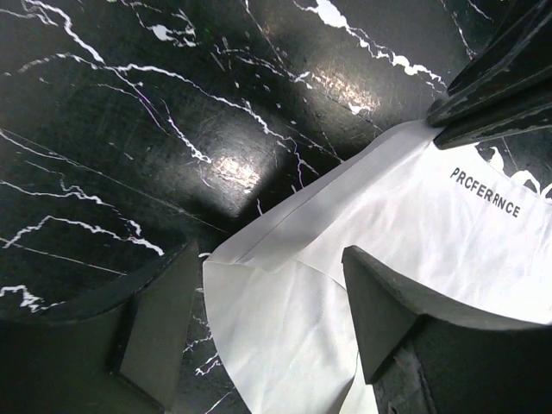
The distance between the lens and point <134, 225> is 0.155m.
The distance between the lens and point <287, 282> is 0.186m.
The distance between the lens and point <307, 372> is 0.199m.
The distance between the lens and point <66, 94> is 0.138m.
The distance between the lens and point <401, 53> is 0.192m.
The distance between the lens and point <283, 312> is 0.188m.
